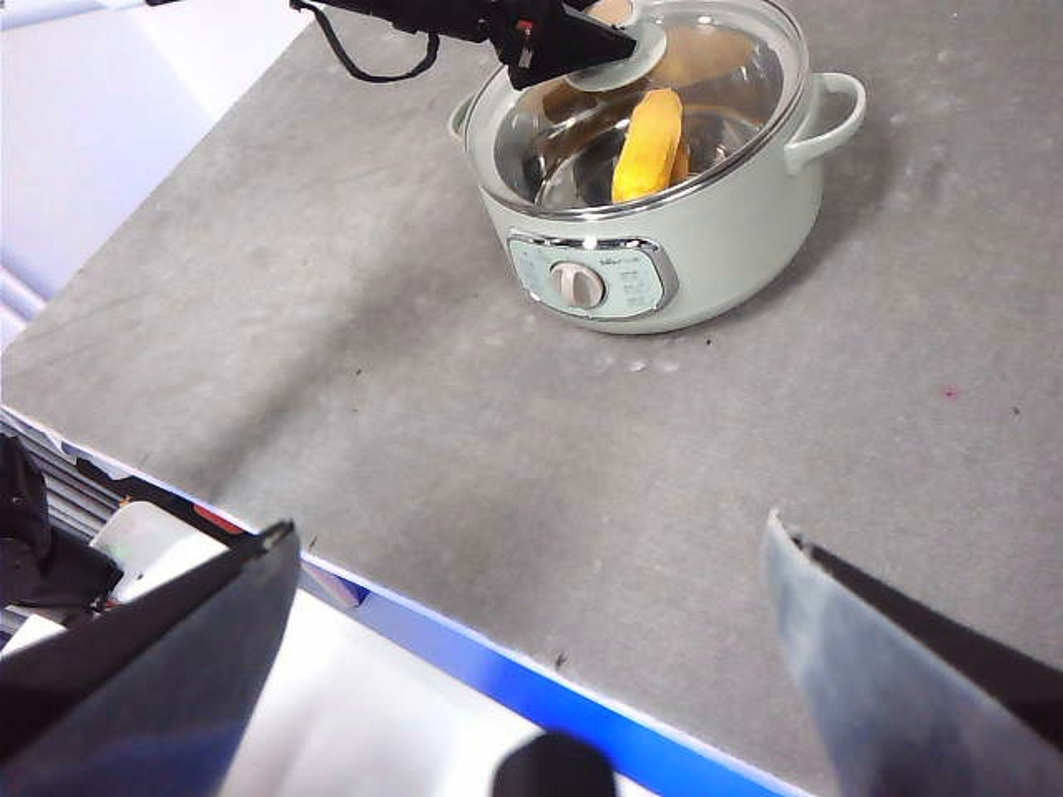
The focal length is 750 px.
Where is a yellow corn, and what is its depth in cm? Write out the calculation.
Position in the image: (648, 156)
Edge pixels: (624, 141), (674, 153)
Size in the image = √((674 - 624)² + (153 - 141)²) = 51 px
Actual size ≈ 3.5 cm
Distance = focal length · actual size / size in the image = 750 · 3.5 / 51 = 51.5 cm
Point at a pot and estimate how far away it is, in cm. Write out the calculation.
Position in the image: (670, 258)
Edge pixels: (504, 246), (839, 73)
Size in the image = √((839 - 504)² + (246 - 73)²) = 377 px
Actual size ≈ 24.3 cm
Distance = focal length · actual size / size in the image = 750 · 24.3 / 377 = 48.3 cm
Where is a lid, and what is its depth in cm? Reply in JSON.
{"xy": [543, 145], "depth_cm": 58.4}
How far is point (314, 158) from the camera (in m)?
0.856
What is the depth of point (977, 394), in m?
0.459
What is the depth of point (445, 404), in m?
0.593
